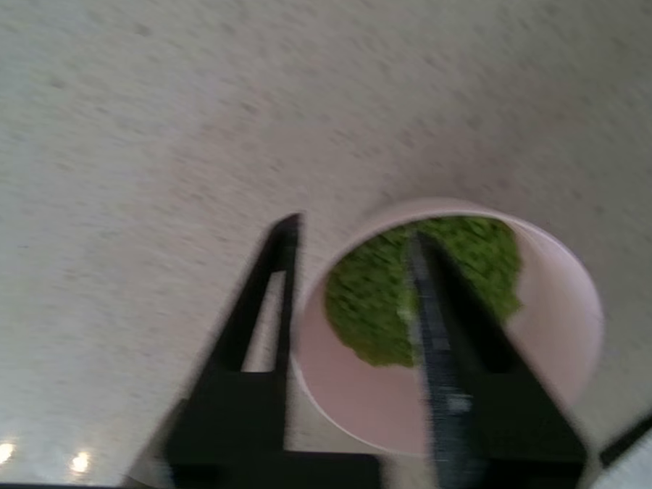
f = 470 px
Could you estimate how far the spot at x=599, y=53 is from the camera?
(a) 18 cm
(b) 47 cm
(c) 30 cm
a
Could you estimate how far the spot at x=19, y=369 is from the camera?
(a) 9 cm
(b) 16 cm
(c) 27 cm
c
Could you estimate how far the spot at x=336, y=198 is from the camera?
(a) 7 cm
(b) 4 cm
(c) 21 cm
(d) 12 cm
c
